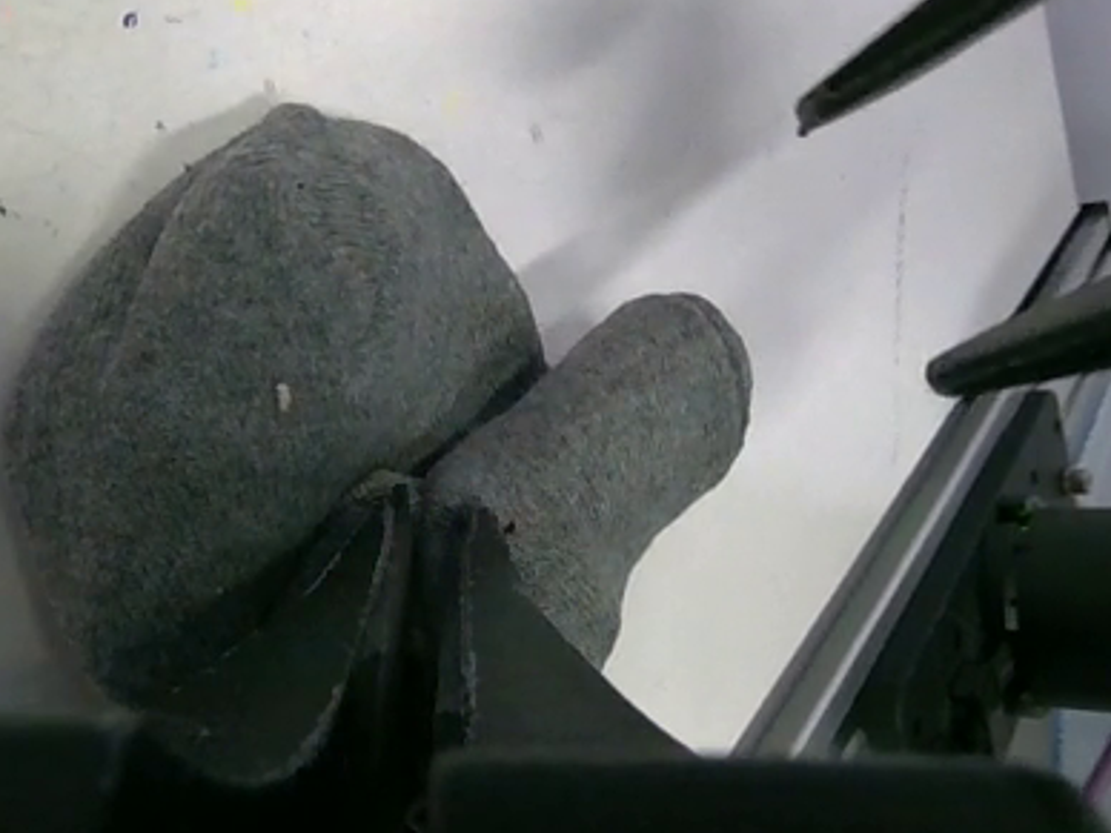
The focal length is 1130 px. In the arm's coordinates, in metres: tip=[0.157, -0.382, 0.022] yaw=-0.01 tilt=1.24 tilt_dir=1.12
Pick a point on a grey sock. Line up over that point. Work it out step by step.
Grey sock: at (304, 319)
Where the gripper would land: (344, 530)
Gap right in the image ≈ -0.026 m
Gap up in the image ≈ 0.023 m
Image right, in the arm's axes = (cos(yaw), sin(yaw)) = (cos(-0.01), sin(-0.01)) = (1.000, -0.010)
Image up, in the arm's axes = (-sin(yaw), cos(yaw)) = (0.010, 1.000)
Move = gap right * image right + gap up * image up = -0.026 * (1.000, -0.010) + 0.023 * (0.010, 1.000) = (-0.026, 0.023) m
Target = tip + move = (0.157, -0.382) + (-0.026, 0.023) = (0.131, -0.359) m
Length of the move = sqrt((-0.026)^2 + 0.023^2) = 0.035 m
Lined up before the move (within 0.02 m)? 0.035 >= 0.02, so no
